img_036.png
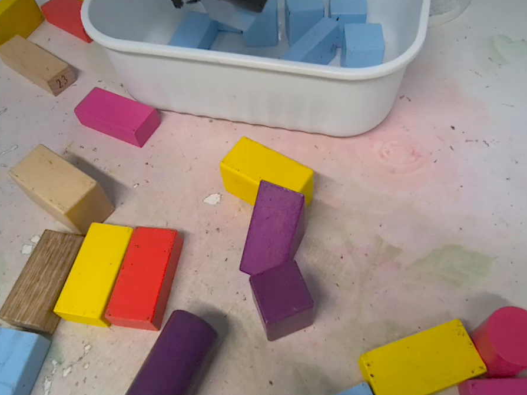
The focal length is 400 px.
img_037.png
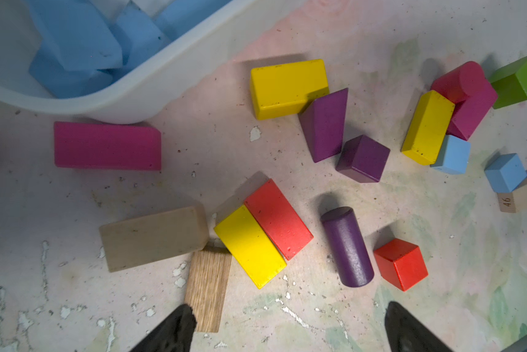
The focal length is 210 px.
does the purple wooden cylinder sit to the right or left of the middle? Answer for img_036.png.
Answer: left
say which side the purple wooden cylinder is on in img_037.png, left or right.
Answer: right
